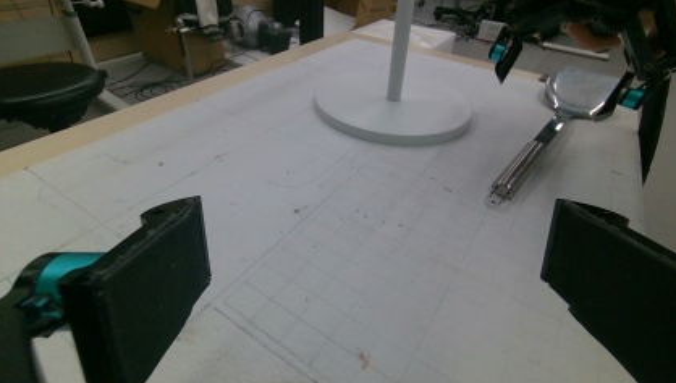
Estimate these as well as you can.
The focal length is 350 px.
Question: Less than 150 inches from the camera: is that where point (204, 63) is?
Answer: Yes.

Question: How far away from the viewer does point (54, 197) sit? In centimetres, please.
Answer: Depth: 30.4 centimetres.

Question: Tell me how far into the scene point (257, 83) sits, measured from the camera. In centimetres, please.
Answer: The camera is 52.2 centimetres from point (257, 83).

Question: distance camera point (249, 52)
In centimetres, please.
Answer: Point (249, 52) sits about 246.7 centimetres away.

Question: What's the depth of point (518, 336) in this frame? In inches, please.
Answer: Depth: 8.7 inches.

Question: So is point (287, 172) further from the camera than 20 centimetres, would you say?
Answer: Yes.

